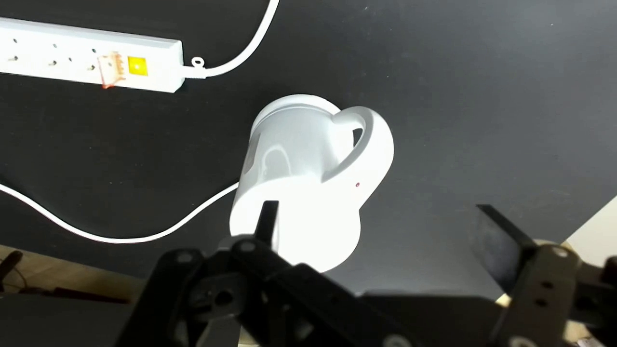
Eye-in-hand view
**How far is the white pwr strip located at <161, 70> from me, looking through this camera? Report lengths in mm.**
Approximately 390 mm

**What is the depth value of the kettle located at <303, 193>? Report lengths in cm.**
Approximately 30.9 cm

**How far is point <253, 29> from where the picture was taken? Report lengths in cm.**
Approximately 39.7 cm

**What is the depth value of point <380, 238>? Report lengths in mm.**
Approximately 586 mm

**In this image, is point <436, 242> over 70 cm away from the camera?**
No

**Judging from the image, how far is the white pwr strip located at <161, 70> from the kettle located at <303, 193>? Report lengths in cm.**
Approximately 22.1 cm

